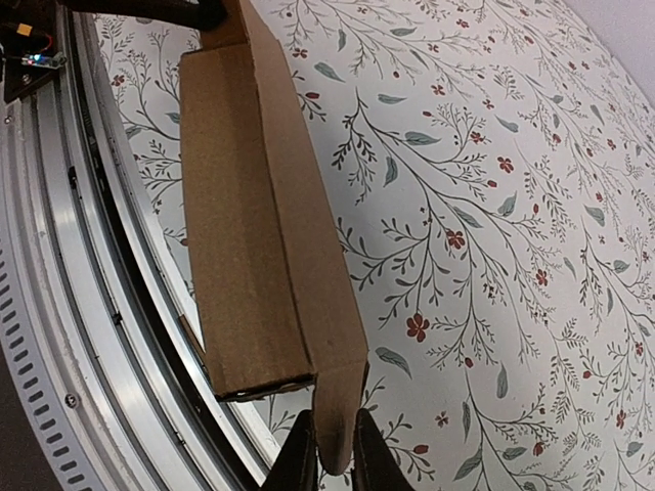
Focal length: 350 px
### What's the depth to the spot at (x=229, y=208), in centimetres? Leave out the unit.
12.6

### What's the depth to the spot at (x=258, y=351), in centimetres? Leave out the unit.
10.8

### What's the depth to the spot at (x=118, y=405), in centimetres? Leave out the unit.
18.8

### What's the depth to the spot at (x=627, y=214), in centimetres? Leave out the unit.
29.3

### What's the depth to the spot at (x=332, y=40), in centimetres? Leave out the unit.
29.8

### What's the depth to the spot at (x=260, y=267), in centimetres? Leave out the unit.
11.8

